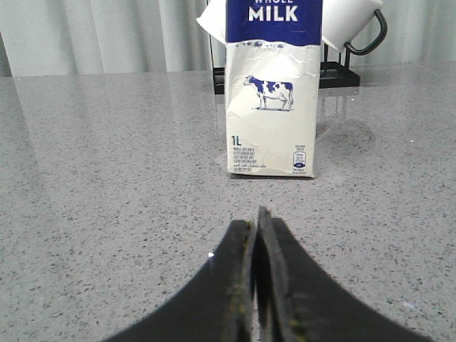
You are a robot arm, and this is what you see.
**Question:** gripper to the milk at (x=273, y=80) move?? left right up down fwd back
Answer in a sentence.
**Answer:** The end effector reaches the milk at (x=273, y=80) with its fingertips after moving 1.8 centimetres right, 2.2 centimetres up and 20.0 centimetres forward.

